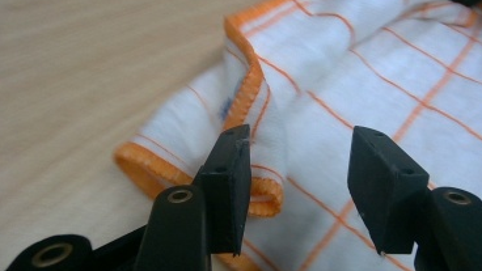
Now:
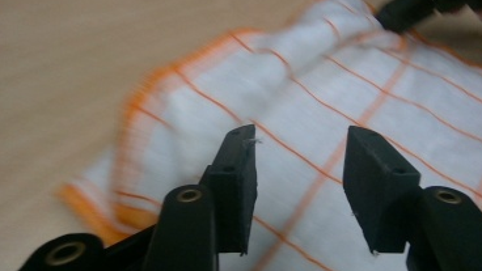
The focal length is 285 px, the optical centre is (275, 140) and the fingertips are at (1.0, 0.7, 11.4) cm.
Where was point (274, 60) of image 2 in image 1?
[339, 25]
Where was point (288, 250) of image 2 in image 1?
[348, 234]
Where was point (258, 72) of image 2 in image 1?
[322, 37]
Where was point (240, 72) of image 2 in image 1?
[301, 36]
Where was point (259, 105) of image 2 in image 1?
[320, 75]
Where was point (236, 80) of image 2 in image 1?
[298, 45]
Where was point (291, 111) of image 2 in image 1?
[350, 85]
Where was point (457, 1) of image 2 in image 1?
out of view
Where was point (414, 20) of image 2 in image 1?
out of view
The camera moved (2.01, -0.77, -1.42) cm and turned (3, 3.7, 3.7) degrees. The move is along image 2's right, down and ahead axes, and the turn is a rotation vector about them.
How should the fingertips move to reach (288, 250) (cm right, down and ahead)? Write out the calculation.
In image 1: (348, 234)
Lens distortion: small
Corrected for the turn = (348, 234) rotated by (-3, -3.7, -3.7) degrees = (336, 245)
Parallax in x = 336 - 288 = 48 px
Pixels from centre = 336 - 275 = 61 px
Depth = (focal length * move right - pixels from centre * move ahead) / parallax = (285 * 2.01 - 61 * (-1.42)) / 48 = (572.85 - (-86.62)) / 48 = 659.47 / 48 = 13.7 cm
Right of the camera = (x - centre x) * depth / focal length = (288 - 275) * 13.7 / 285 = 0.6 cm
Down from the camera = (y - centre y) * depth / focal length = (250 - 140) * 13.7 / 285 = 5.3 cm
Offset = (right, down, depth) - fingertips = (0.6, 5.3, 13.7) - (1.0, 0.7, 11.4) = (-0.4, 4.6, 2.3) cm
If I closed now, would that point be between the fingertips? no
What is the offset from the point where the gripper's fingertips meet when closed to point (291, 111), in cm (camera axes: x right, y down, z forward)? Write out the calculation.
In image 1: (350, 85)
Lens distortion: small
Corrected for the turn = (350, 85) rotated by (-3, -3.7, -3.7) degrees = (327, 97)
Parallax in x = 327 - 291 = 36 px
Pixels from centre = 327 - 275 = 52 px
Depth = (focal length * move right - pixels from centre * move ahead) / parallax = (285 * 2.01 - 52 * (-1.42)) / 36 = (572.85 - (-73.84)) / 36 = 646.69 / 36 = 18.0 cm
Right of the camera = (x - centre x) * depth / focal length = (291 - 275) * 18.0 / 285 = 1.0 cm
Down from the camera = (y - centre y) * depth / focal length = (111 - 140) * 18.0 / 285 = -1.8 cm
Offset = (right, down, depth) - fingertips = (1.0, -1.8, 18.0) - (1.0, 0.7, 11.4) = (0.0, -2.5, 6.6) cm
If I closed now, would that point be between the fingertips? no
